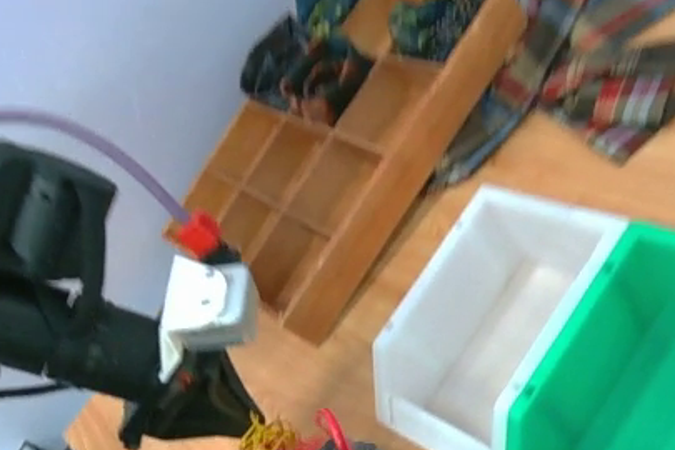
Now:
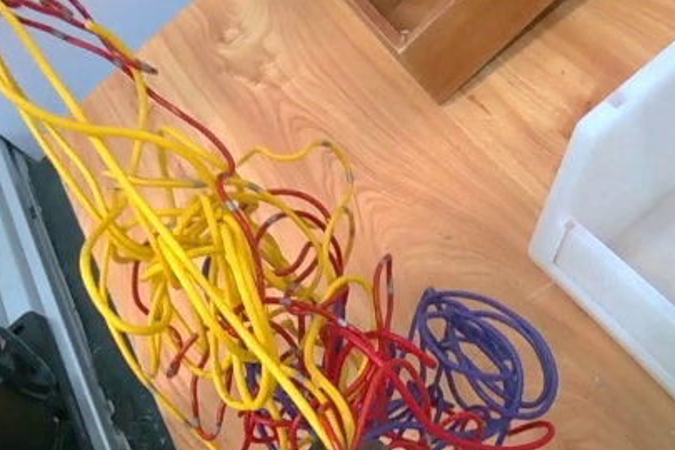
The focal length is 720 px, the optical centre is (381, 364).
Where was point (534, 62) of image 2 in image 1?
[367, 307]
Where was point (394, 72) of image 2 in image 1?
[285, 335]
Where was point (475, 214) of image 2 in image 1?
[352, 407]
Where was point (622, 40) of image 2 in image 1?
[412, 282]
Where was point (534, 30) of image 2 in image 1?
[363, 287]
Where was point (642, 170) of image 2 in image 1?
[425, 357]
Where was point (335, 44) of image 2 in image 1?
hidden
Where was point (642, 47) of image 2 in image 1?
hidden
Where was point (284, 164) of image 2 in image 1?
hidden
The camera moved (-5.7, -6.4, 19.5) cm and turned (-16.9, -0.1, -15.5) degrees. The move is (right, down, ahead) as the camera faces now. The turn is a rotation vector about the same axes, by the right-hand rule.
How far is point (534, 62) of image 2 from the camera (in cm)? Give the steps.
In image 1: (367, 307)
Lens distortion: small
Corrected for the turn = (367, 307) rotated by (16.9, 0.1, 15.5) degrees = (414, 83)
Parallax in x = 414 - 534 = -120 px
Pixels from centre = 414 - 381 = 33 px
Depth = (focal length · move right - pixels from centre · move ahead) / parallax = (720 · (-5.7) - 33 · 19.5) / (-120) = (-4104 - 643.5) / (-120) = -4747.5 / (-120) = 39.6 cm
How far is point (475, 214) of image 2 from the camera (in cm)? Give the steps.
In image 1: (352, 407)
Lens distortion: small
Corrected for the turn = (352, 407) rotated by (16.9, 0.1, 15.5) degrees = (371, 184)
Parallax in x = 371 - 475 = -104 px
Pixels from centre = 371 - 381 = -10 px
Depth = (focal length · move right - pixels from centre · move ahead) / parallax = (720 · (-5.7) - (-10) · 19.5) / (-104) = (-4104 - (-195)) / (-104) = -3909 / (-104) = 37.6 cm
